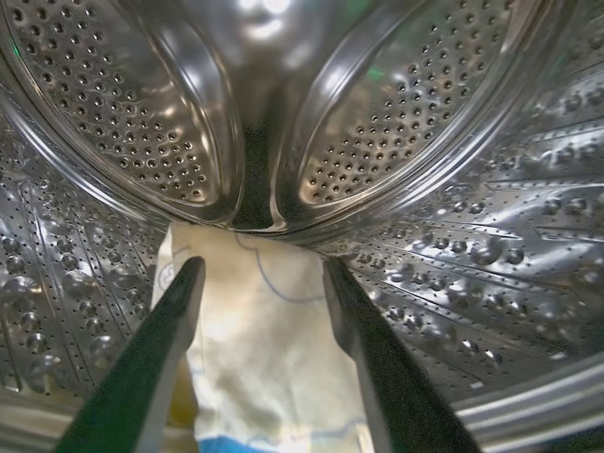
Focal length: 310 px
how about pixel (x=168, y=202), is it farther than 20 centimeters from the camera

yes

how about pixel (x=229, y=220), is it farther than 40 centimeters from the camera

no

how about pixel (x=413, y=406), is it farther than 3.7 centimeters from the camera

yes

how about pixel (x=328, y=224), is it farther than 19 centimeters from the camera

yes

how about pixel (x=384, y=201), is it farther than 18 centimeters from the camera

yes

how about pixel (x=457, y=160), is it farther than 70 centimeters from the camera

no

